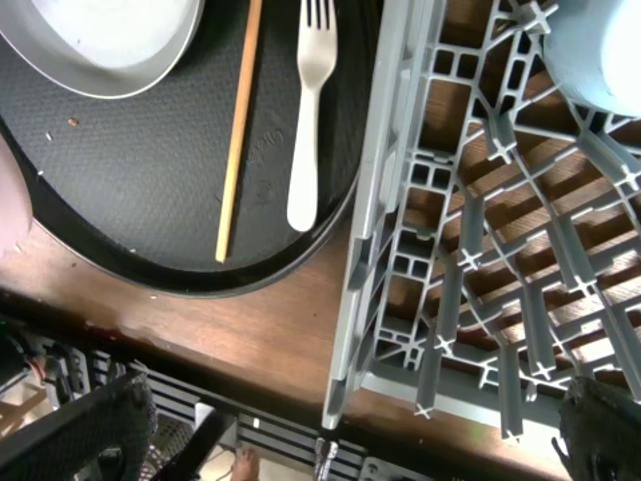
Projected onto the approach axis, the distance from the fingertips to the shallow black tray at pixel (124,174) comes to 11 inches.
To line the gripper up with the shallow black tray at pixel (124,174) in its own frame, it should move 8 inches to the left and 1 inch down.
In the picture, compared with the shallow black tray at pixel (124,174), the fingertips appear lower.
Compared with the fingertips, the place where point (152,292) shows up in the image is higher.
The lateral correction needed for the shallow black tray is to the left.
